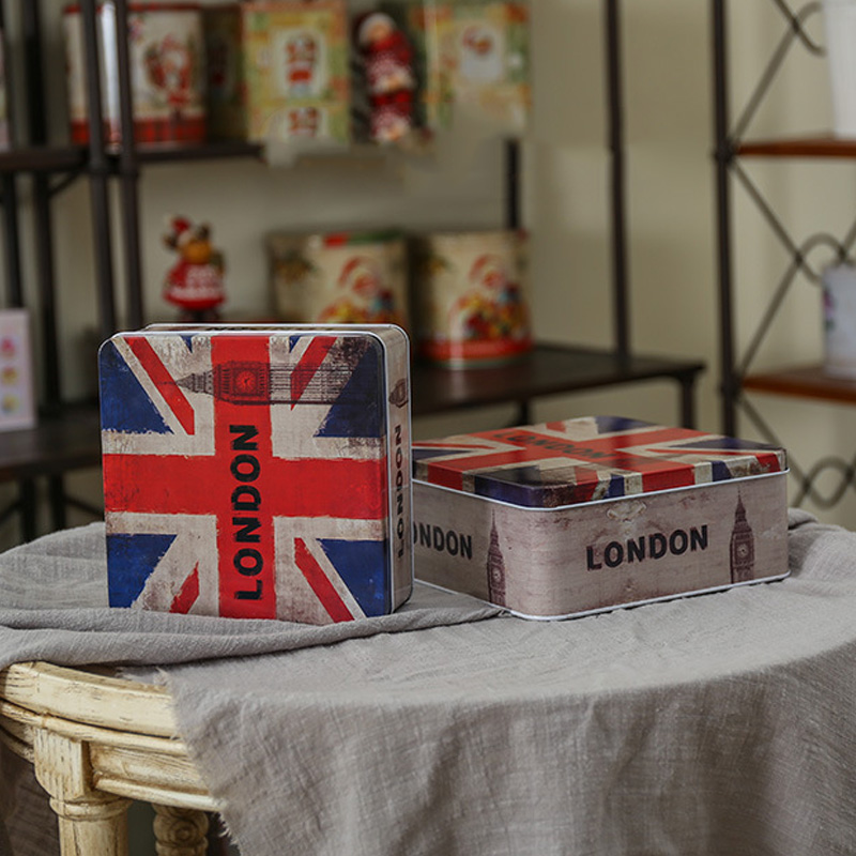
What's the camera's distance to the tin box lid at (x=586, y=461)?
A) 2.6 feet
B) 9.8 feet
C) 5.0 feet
C
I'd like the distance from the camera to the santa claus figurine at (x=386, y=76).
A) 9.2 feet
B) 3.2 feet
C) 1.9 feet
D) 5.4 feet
A
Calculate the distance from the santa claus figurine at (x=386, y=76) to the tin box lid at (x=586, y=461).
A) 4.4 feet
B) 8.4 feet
A
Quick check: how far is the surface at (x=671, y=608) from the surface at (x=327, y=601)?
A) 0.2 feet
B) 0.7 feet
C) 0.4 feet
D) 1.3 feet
B
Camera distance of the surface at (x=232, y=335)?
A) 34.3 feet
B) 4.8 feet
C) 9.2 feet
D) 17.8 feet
B
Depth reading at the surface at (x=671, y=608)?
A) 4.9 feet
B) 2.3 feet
A
